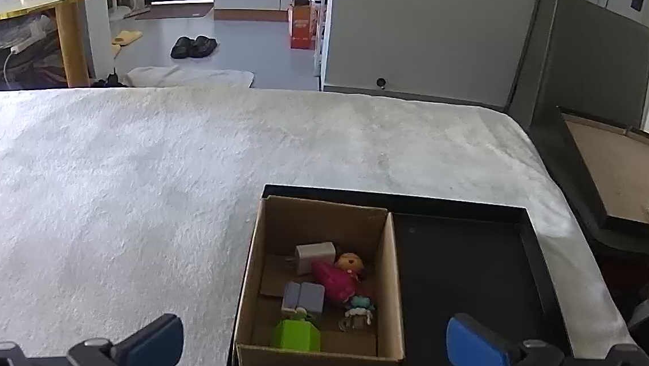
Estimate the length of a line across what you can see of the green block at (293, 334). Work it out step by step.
True size: about 4.5 cm
Endpoints: (273, 334), (320, 336)
Apparent size = sqrt((320 - 273)^2 + (336 - 334)^2) = 47 px
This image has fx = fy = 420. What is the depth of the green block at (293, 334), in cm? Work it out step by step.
Depth = focal length * true size / apparent size = 420 * 4.5 / 47 = 40.2 cm
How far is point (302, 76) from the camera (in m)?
1.983
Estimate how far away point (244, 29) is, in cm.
247.1
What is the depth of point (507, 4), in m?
1.475
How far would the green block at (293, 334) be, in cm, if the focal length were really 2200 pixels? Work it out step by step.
Depth = focal length * true size / apparent size = 2200 * 4.5 / 47 = 210.6 cm
